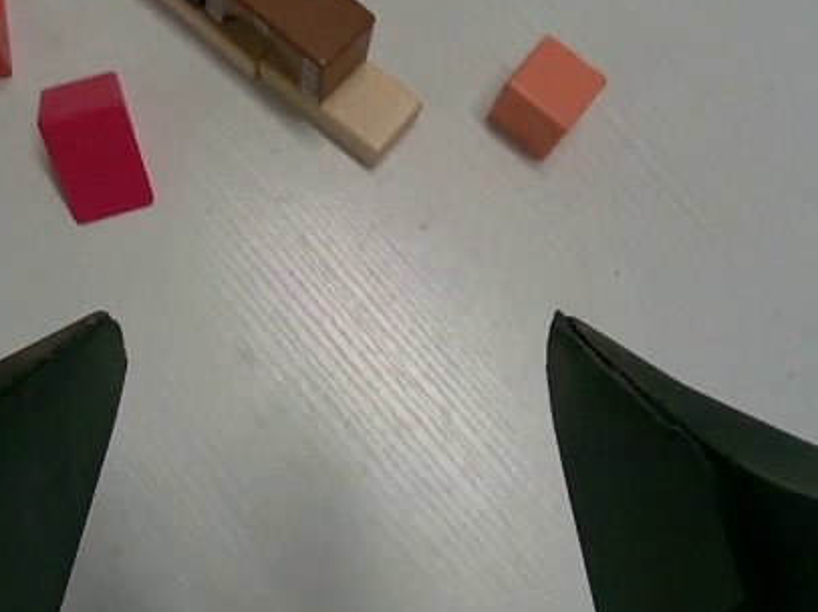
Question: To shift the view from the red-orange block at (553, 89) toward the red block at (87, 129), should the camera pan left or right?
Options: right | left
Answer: left

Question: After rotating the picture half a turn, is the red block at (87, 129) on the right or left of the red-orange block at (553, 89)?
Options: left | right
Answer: right

